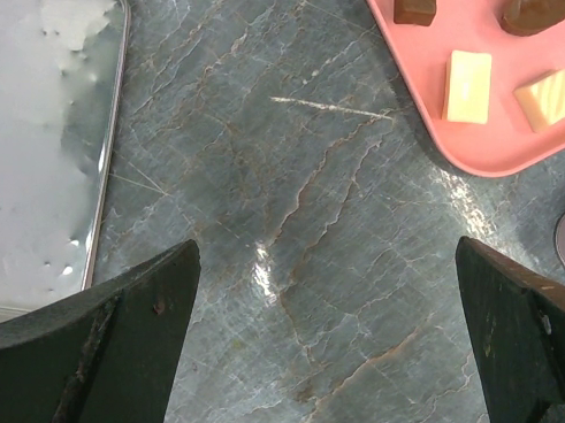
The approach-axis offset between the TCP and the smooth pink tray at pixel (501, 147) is 0.10 meters.
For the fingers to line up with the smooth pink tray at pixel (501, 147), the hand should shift 0.09 meters to the right.
